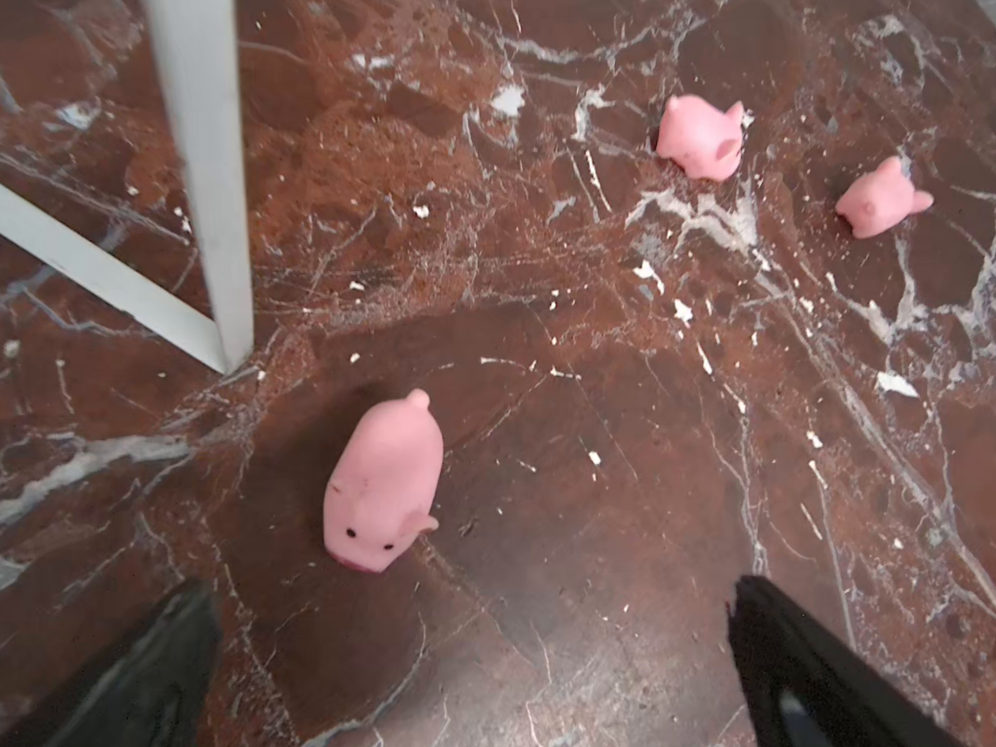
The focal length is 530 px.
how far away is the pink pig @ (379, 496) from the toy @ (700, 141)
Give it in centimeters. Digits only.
21.9
